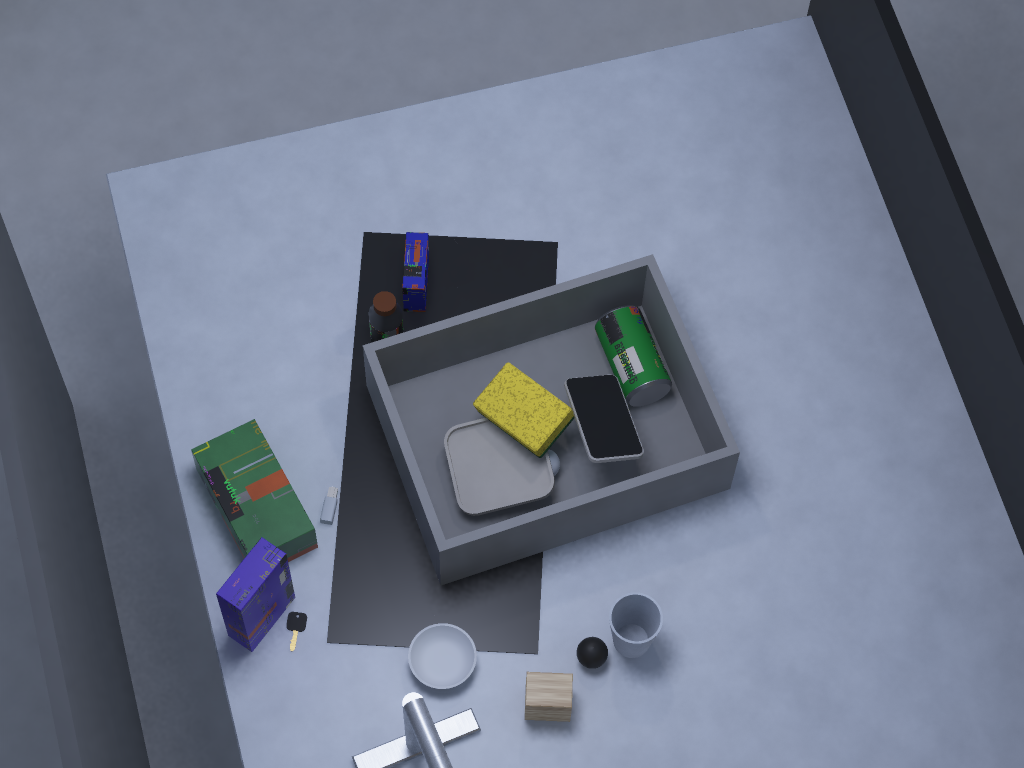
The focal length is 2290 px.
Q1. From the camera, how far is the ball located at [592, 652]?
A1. Close to 9.4 ft.

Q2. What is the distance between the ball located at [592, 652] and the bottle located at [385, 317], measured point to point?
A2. Just about 1.7 ft.

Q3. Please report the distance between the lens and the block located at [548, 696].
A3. I'd say 9.2 ft.

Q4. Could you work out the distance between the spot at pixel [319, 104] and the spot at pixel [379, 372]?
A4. About 4.1 ft apart.

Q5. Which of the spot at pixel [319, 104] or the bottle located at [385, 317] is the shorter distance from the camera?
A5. That would be the bottle located at [385, 317].

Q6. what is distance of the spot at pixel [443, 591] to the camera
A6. Around 9.6 ft.

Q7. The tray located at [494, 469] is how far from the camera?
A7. That's 9.7 ft.

